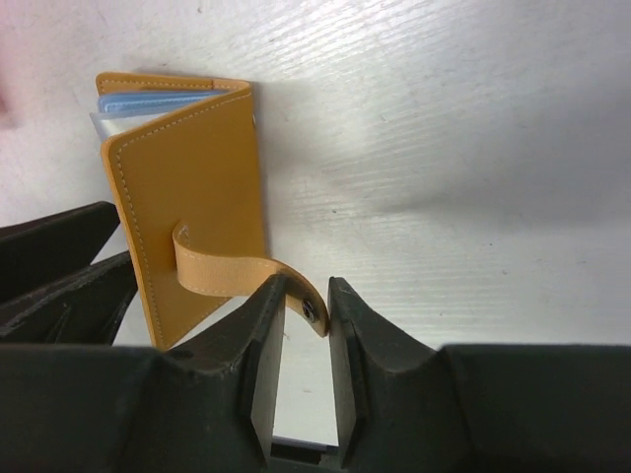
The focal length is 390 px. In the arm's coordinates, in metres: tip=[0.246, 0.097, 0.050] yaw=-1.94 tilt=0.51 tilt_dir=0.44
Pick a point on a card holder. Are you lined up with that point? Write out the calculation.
Card holder: pixel (182, 171)
Spot straight below the gripper: (305, 283)
Error right in the picture ≈ -0.054 m
Error up in the picture ≈ 0.036 m
Picture right, in the arm's axes = (cos(yaw), sin(yaw)) = (cos(-1.94), sin(-1.94)) = (-0.361, -0.933)
Picture up, in the arm's axes = (-sin(yaw), cos(yaw)) = (0.933, -0.361)
Move = error right · picture right + error up · picture up = -0.054 · (-0.361, -0.933) + 0.036 · (0.933, -0.361) = (0.053, 0.037) m
Target = tip + move = (0.246, 0.097) + (0.053, 0.037) = (0.299, 0.134) m
Length of the move = √(0.053² + 0.037²) = 0.065 m
Lined up (within 0.02 m)? 0.065 ≥ 0.02, so no
